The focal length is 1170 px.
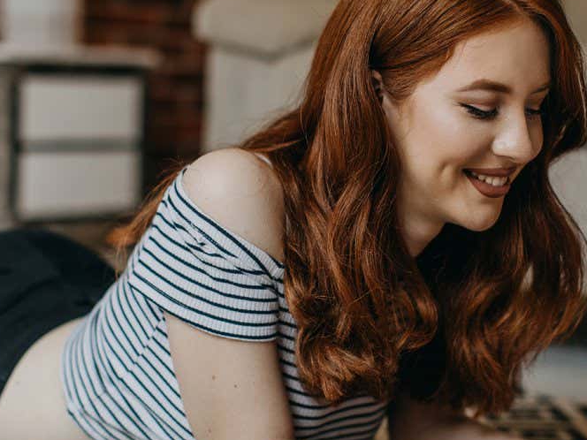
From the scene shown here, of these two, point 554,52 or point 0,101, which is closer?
point 554,52

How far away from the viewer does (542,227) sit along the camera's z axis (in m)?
1.18

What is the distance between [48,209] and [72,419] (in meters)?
1.89

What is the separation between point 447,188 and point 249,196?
0.59 feet

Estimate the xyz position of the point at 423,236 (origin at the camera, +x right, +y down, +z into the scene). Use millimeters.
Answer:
(126, 16, 1124)

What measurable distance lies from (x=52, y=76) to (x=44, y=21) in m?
0.18

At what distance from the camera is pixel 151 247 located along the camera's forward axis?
1.09 m

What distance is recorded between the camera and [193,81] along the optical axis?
4.05m

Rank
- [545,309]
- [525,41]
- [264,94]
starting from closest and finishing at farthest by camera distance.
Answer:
1. [525,41]
2. [545,309]
3. [264,94]

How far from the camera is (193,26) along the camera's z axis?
13.0ft

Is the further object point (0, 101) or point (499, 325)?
point (0, 101)

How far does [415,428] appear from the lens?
125 cm

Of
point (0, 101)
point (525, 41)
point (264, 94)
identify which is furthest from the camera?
point (0, 101)

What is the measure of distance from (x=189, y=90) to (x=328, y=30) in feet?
9.87

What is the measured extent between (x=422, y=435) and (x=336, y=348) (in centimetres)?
23

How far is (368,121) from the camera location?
1029mm

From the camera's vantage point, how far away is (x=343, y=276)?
1.04 m

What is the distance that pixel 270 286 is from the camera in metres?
1.04

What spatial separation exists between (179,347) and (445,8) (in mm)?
377

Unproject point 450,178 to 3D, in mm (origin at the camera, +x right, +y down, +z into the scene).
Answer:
(141, -37, 1045)

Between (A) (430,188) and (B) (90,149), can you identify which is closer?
(A) (430,188)

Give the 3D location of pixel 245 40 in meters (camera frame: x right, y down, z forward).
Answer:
(-0.10, -0.37, 2.42)

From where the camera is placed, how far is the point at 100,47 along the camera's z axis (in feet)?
12.4
